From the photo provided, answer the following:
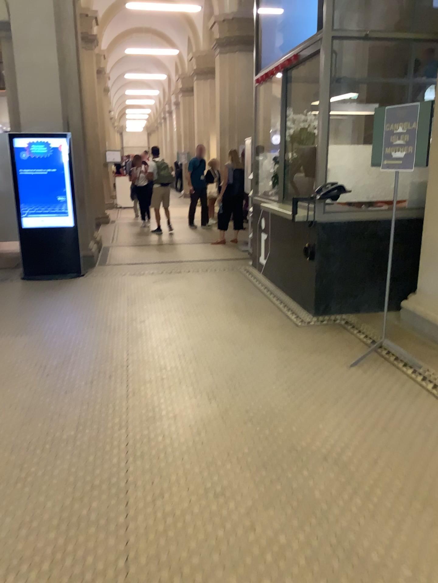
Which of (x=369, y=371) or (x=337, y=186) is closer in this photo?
(x=369, y=371)

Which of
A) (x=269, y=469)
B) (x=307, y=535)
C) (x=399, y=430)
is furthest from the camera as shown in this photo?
(x=399, y=430)

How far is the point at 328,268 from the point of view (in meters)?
4.64

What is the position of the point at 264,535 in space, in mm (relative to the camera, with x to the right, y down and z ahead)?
(186, 1002, 1951)

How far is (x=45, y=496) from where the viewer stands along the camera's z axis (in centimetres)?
218

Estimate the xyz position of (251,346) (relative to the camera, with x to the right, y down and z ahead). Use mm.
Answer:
(264, 492, 3920)

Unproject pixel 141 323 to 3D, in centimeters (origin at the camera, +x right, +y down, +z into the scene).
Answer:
(-70, 35, 444)

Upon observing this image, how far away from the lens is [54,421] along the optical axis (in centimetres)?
281

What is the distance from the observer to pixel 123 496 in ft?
7.15

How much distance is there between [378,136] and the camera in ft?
10.9

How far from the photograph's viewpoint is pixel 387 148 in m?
3.28

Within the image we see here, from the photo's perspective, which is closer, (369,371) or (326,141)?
(369,371)

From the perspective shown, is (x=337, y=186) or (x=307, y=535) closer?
(x=307, y=535)

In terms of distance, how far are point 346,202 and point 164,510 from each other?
10.9 ft

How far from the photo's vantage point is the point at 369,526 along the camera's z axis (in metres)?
2.00

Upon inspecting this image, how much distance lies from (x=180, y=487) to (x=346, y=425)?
1038 millimetres

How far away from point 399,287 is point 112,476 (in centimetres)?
344

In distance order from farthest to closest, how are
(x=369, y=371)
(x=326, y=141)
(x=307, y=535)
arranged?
(x=326, y=141)
(x=369, y=371)
(x=307, y=535)

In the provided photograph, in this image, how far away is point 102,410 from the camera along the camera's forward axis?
9.64 ft

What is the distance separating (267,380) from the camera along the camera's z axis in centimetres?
332

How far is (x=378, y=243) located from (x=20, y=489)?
367 centimetres

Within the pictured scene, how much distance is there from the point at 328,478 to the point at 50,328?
2925 millimetres

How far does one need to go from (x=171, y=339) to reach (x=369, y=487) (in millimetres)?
2184
